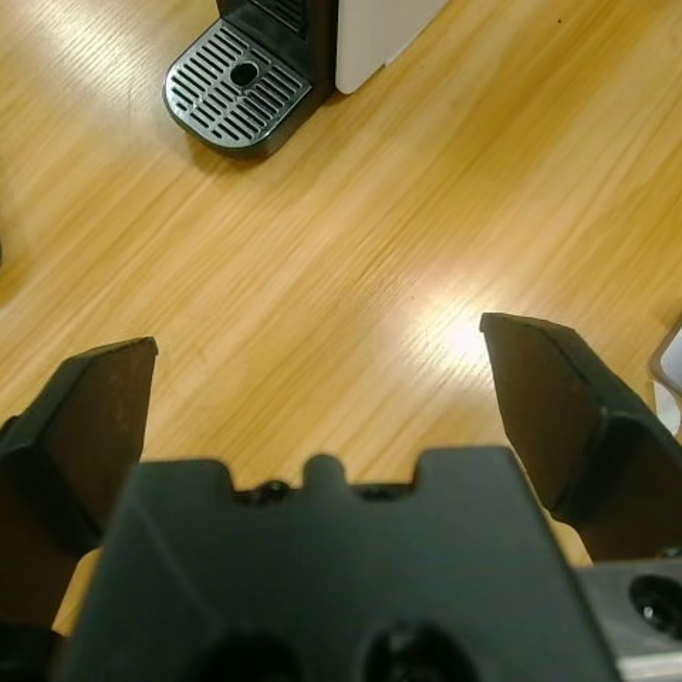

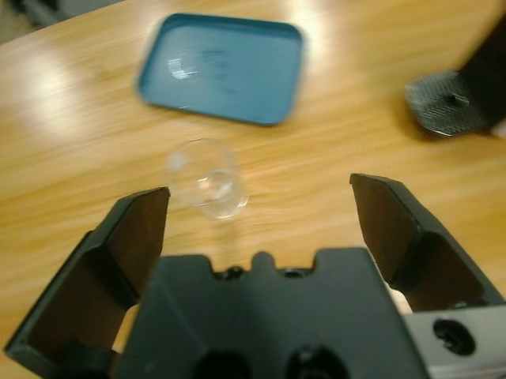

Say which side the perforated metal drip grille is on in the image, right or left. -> right
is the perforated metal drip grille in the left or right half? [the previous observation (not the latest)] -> left
